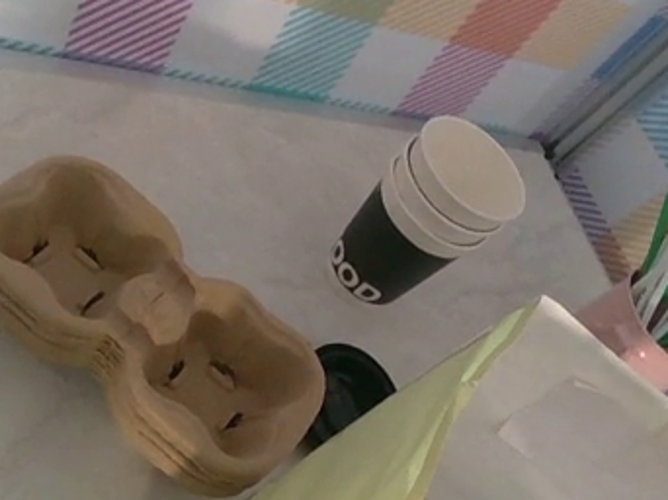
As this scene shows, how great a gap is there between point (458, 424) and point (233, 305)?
0.179 meters

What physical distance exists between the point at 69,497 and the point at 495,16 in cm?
58.7

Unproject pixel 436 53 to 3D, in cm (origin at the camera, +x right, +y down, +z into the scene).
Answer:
(9.7, -18.9, 77.8)

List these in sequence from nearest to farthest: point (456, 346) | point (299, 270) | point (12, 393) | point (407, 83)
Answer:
1. point (12, 393)
2. point (299, 270)
3. point (456, 346)
4. point (407, 83)

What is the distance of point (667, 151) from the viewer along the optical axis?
2.909 feet

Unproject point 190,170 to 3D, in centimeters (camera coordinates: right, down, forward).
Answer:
(-11.3, -6.2, 60.0)

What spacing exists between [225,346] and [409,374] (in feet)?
0.649

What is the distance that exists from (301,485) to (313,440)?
0.198m

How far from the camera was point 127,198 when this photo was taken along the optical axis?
443 mm

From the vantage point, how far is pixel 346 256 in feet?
1.941

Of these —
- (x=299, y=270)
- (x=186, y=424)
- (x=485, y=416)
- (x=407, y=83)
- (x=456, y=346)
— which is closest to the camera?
(x=485, y=416)

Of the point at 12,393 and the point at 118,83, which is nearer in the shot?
the point at 12,393

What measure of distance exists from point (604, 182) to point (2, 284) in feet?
2.465

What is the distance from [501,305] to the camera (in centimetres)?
71.3

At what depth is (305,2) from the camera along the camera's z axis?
667 mm

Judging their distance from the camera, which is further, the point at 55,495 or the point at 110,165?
the point at 110,165

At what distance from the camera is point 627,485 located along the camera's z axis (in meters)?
0.295

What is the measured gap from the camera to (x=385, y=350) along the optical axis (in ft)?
1.977

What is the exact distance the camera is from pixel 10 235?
1.342 ft

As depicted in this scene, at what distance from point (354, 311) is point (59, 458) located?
0.268 m

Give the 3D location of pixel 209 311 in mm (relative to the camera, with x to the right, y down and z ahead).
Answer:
(-73, 36, 443)

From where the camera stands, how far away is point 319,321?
0.583m

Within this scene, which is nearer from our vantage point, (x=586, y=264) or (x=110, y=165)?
(x=110, y=165)
